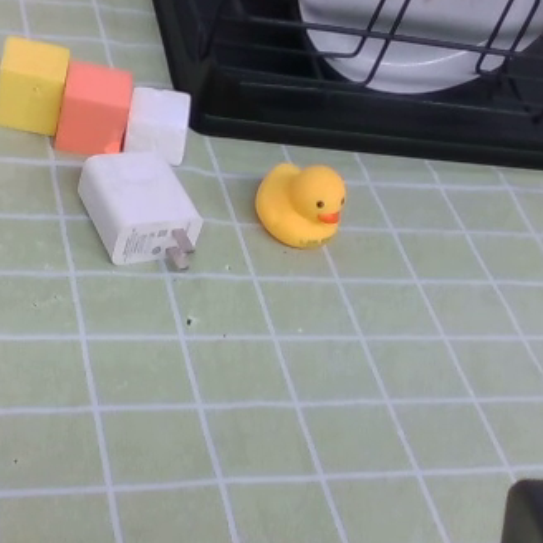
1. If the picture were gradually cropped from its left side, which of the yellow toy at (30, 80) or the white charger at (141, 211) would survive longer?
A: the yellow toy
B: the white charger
B
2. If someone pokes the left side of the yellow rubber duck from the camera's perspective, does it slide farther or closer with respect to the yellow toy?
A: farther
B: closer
A
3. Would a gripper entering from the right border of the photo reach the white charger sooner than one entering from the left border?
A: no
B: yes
A
